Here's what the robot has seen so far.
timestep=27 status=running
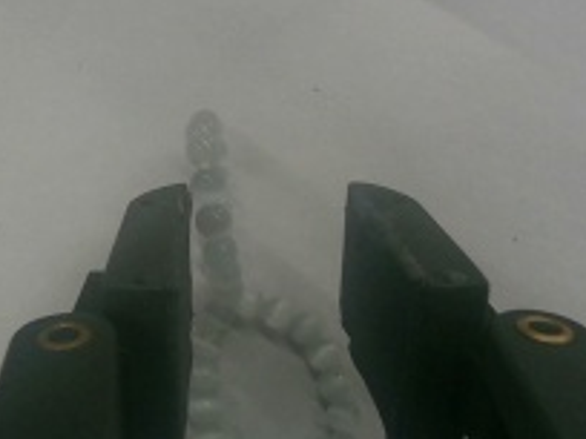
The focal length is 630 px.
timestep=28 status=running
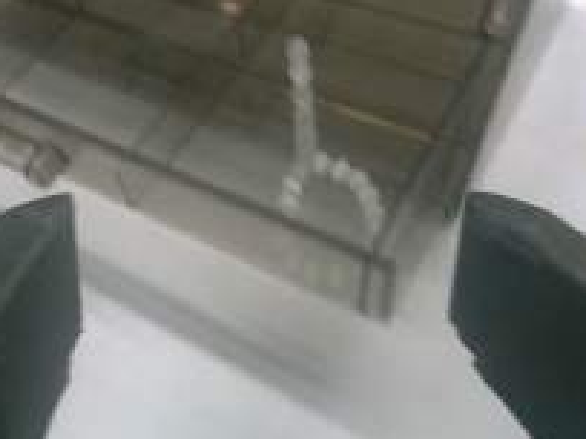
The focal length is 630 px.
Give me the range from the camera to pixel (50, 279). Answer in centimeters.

8.2cm

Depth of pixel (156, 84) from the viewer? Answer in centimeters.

25.0cm

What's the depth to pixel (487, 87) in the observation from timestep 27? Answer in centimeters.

15.3cm

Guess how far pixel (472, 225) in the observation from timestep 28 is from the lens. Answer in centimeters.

9.7cm

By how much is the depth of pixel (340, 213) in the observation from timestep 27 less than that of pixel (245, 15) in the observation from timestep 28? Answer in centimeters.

6.6cm

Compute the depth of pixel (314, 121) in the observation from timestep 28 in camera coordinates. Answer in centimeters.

24.0cm

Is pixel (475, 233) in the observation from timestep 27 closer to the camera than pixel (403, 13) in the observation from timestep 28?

yep

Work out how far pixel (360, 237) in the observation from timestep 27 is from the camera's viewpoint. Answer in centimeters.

9.4cm

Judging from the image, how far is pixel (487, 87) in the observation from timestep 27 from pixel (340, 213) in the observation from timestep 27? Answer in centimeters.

5.1cm

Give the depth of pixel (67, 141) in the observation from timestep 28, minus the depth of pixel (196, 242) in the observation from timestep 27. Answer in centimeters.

4.0cm

